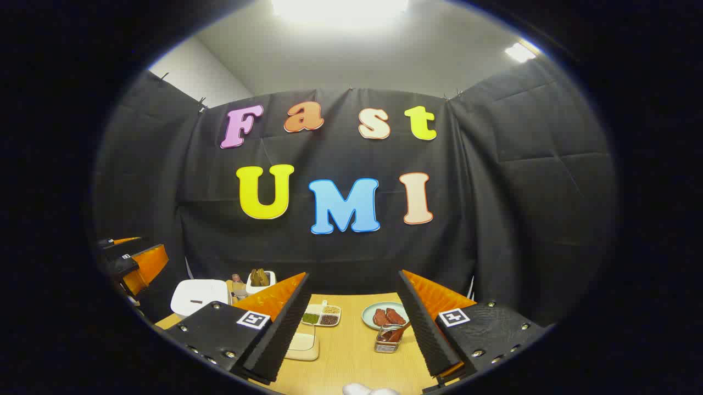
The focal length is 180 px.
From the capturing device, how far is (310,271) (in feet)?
2.771

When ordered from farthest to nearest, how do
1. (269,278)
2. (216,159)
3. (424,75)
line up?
(424,75) > (216,159) > (269,278)

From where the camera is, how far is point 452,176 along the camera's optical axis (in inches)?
36.31

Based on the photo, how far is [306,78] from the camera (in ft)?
5.568

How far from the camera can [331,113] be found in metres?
0.958

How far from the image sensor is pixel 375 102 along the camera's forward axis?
1010 mm

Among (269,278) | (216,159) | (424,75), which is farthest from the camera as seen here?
(424,75)

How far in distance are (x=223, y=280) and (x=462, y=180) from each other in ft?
5.335

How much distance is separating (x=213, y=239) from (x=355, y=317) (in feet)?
2.984

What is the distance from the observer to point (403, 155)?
0.941m

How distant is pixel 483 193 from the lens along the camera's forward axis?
2.484ft

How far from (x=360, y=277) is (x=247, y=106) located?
4.617 ft

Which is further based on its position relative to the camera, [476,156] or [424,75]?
[424,75]

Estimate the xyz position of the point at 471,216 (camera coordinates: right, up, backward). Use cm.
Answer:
(65.3, -9.6, -81.3)

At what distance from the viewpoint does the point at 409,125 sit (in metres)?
0.988

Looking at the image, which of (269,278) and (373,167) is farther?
(373,167)

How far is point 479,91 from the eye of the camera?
717 millimetres

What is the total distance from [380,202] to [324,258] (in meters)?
0.432

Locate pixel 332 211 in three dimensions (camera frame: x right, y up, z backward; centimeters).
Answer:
(-10.1, -5.9, -87.6)

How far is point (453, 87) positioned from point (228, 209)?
200.9 centimetres

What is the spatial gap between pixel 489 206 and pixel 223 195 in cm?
145.4

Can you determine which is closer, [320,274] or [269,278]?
[269,278]

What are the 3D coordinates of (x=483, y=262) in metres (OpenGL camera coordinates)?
(0.660, -0.352, -0.661)
